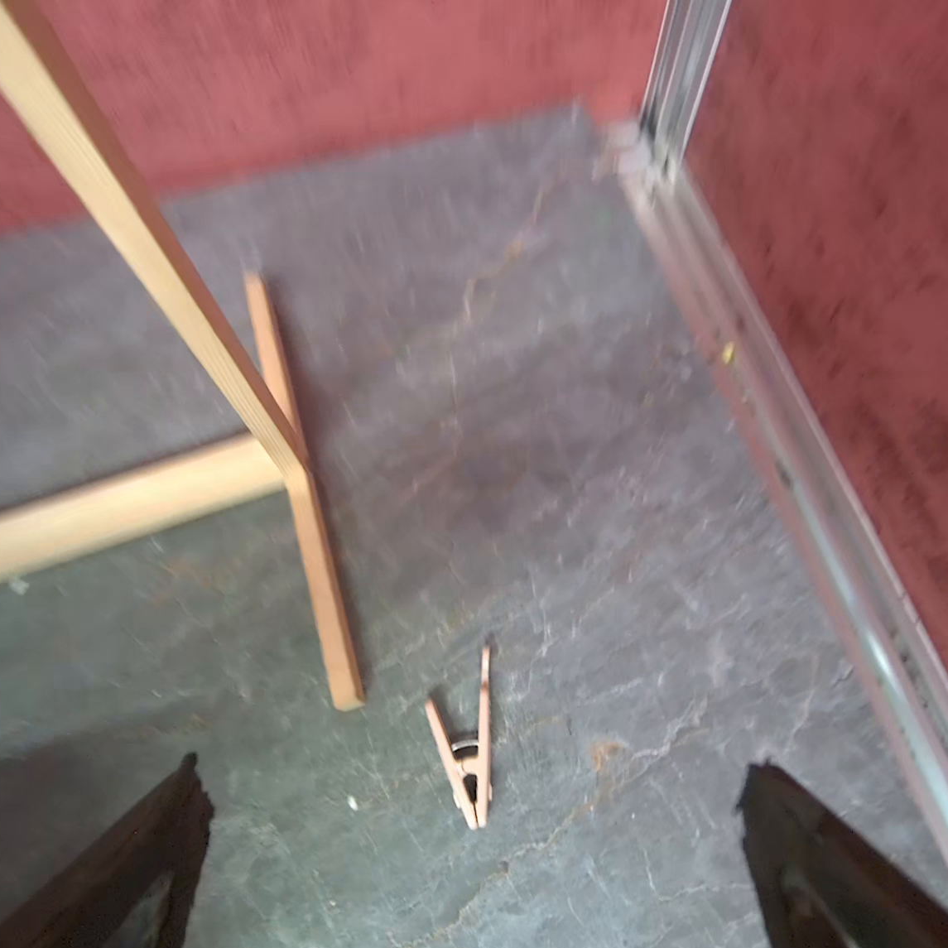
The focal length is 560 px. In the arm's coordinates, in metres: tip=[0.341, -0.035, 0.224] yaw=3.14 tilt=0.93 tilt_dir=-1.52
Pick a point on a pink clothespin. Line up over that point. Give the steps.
Pink clothespin: at (471, 755)
Spot straight below the gripper: (497, 791)
Error right in the picture ≈ -0.013 m
Error up in the picture ≈ 0.016 m
Picture right, in the arm's axes = (cos(yaw), sin(yaw)) = (cos(3.14), sin(3.14)) = (-1.000, 0.002)
Picture up, in the arm's axes = (-sin(yaw), cos(yaw)) = (-0.002, -1.000)
Move = error right × picture right + error up × picture up = -0.013 × (-1.000, 0.002) + 0.016 × (-0.002, -1.000) = (0.013, -0.016) m
Target = tip + move = (0.341, -0.035) + (0.013, -0.016) = (0.354, -0.051) m
Distance to move = √(0.013² + (-0.016)²) = 0.021 m
Lined up before moving (within 0.02 m)? 0.021 ≥ 0.02, so no
